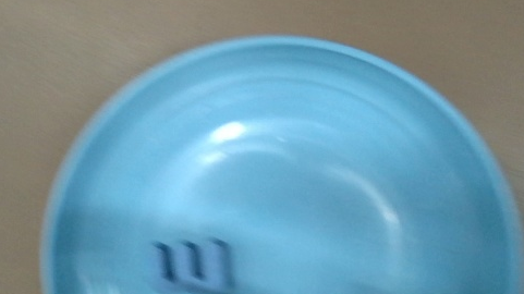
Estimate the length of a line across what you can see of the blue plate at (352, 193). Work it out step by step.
Real size ≈ 19.6 cm
Opposite edges: (44, 284), (504, 180)
Size in the image = sqrt((504 - 44)^2 + (284 - 180)^2) = 472 px
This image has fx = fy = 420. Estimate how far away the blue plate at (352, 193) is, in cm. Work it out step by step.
Distance = focal length * real size / size in the image = 420 * 19.6 / 472 = 17.4 cm
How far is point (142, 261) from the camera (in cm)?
20.1
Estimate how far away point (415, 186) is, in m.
0.183
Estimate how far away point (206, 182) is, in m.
0.196
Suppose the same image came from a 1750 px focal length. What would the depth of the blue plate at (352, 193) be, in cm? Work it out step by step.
Distance = focal length * real size / size in the image = 1750 * 19.6 / 472 = 72.7 cm
